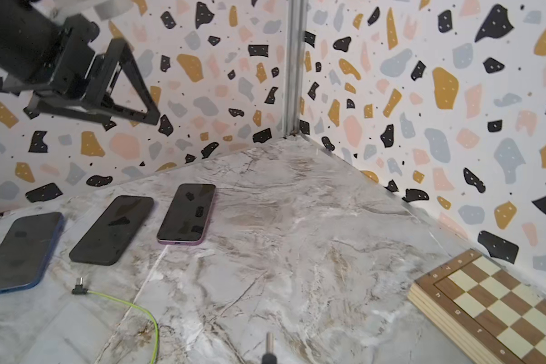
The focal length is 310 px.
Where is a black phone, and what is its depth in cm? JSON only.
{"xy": [104, 242], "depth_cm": 45.8}
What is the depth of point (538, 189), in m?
0.408
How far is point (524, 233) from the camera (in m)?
0.437
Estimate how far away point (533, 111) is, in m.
0.389
